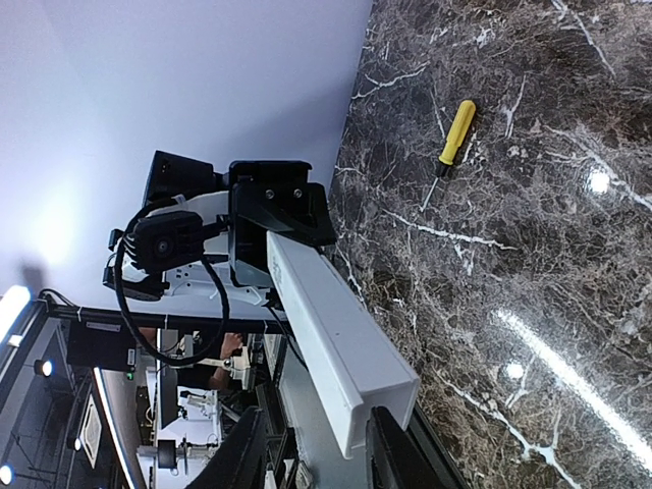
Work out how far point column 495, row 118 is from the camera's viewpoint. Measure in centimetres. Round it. 33
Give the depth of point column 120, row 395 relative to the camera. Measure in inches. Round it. 159
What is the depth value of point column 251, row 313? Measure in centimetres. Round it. 96
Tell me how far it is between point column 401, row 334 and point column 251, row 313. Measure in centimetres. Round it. 57
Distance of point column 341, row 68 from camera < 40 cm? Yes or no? No.
